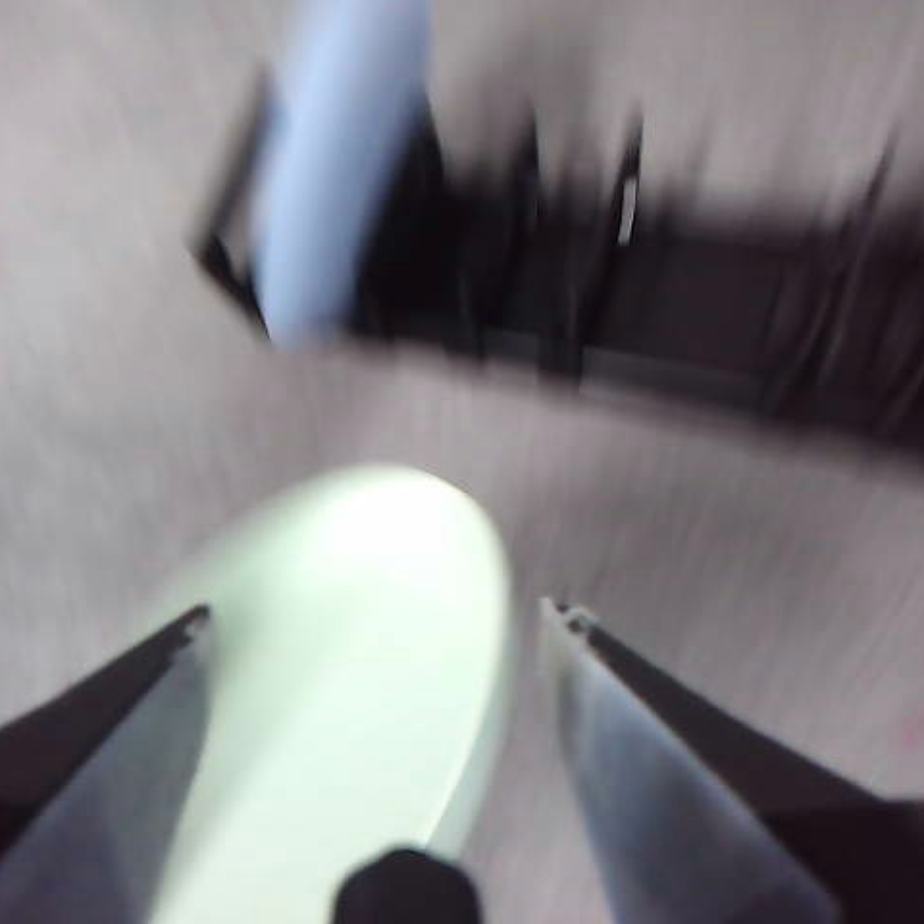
(1) The gripper tips — how far from the held plate located at (351, 674) in cm? Format: JSON
Solution: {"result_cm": 16.8}
(2) Closer to the jaws, the racked plate located at (341, 166) or is it the black rack located at (630, 289)? Format: JSON
Solution: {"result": "racked plate"}
